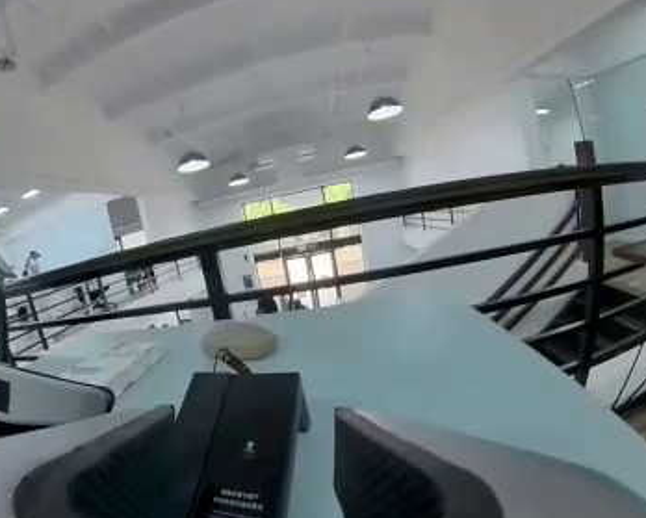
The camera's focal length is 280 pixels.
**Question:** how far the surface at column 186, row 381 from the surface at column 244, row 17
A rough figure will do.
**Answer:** 419 centimetres.

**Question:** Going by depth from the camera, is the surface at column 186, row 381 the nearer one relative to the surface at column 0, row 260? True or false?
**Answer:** True.

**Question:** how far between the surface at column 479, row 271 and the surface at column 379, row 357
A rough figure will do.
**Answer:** 219 centimetres.

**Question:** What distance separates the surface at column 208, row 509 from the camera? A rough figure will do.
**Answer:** 16 centimetres.

